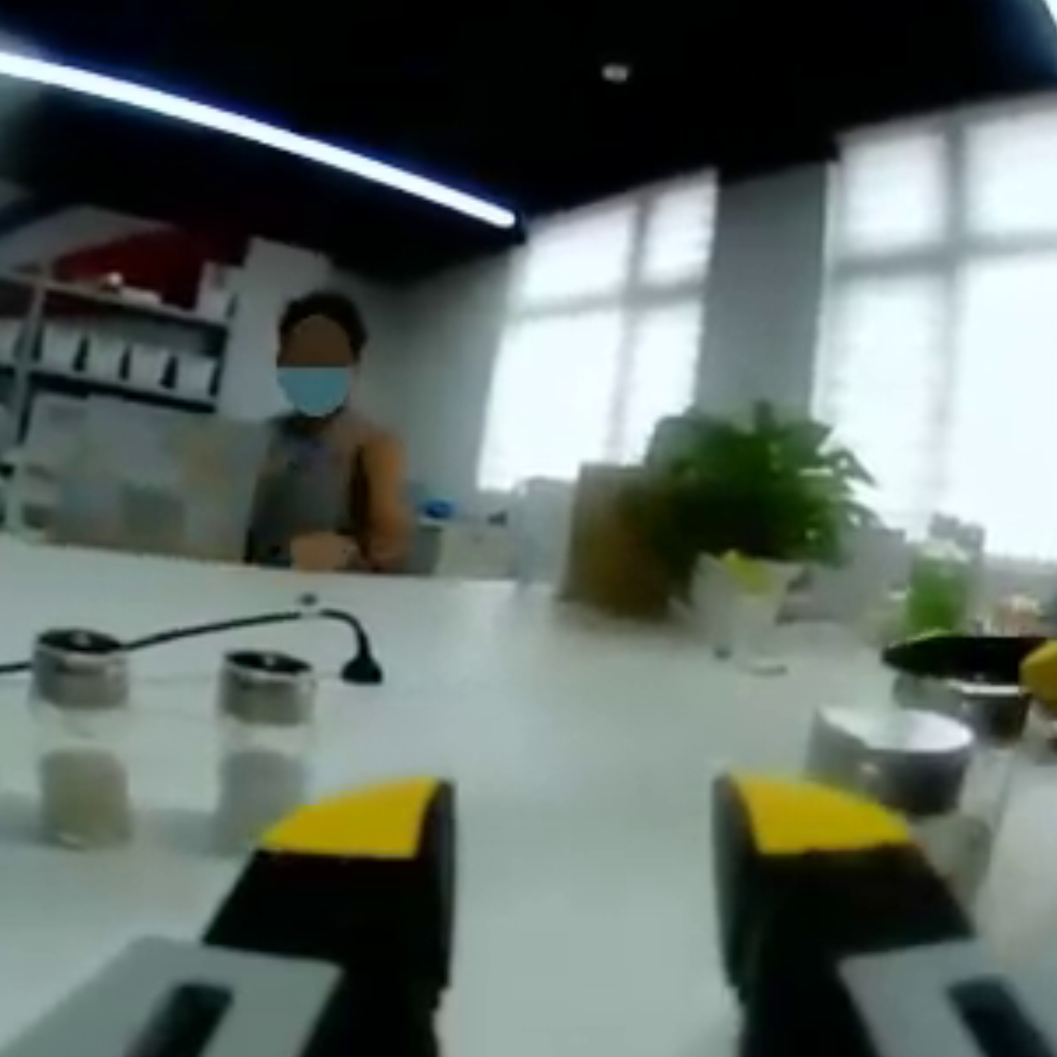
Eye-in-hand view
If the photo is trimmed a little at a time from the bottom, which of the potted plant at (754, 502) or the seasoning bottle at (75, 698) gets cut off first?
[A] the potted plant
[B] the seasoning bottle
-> [B]
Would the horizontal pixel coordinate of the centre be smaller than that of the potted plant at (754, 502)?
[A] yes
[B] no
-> [A]
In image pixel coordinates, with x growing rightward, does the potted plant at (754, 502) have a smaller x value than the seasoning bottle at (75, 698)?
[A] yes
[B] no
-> [B]
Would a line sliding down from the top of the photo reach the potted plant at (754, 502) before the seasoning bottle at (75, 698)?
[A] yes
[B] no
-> [A]
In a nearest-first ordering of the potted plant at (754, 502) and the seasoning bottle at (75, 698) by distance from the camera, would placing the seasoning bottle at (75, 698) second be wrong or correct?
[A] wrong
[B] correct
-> [A]
